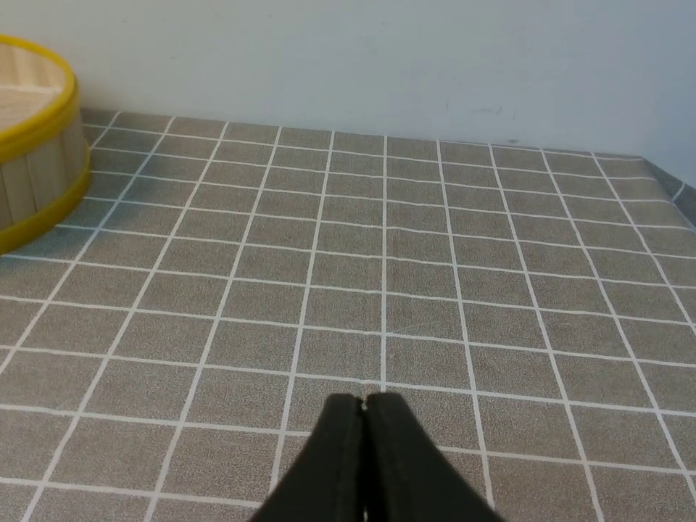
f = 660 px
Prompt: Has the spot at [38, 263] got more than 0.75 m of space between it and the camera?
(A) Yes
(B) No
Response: (B)

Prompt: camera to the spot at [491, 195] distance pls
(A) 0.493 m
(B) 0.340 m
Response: (A)

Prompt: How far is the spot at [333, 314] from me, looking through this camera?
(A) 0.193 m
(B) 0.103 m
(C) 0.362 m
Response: (C)

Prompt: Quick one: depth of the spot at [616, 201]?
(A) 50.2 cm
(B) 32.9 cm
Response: (A)

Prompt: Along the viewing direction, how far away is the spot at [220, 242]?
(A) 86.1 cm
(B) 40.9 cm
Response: (B)

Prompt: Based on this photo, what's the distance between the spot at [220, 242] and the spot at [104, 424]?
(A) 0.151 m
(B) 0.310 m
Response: (A)

